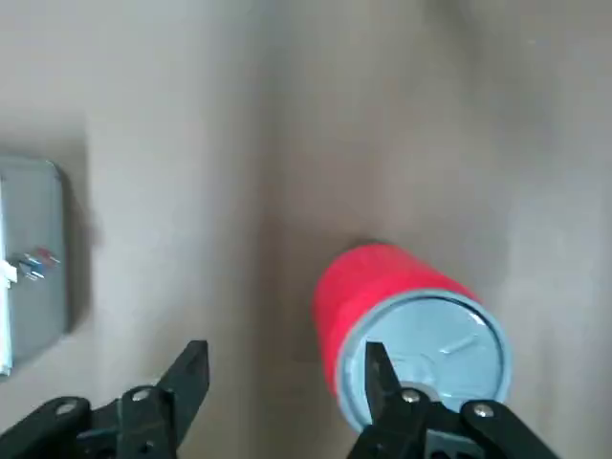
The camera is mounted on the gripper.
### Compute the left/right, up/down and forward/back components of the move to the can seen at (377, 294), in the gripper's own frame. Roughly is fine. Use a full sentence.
The TCP reaches the can seen at (377, 294) after a tool-frame translation of 0.07 m right, 0.03 m down and 0.20 m forward.

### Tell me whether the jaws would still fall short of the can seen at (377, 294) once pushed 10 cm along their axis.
Yes.

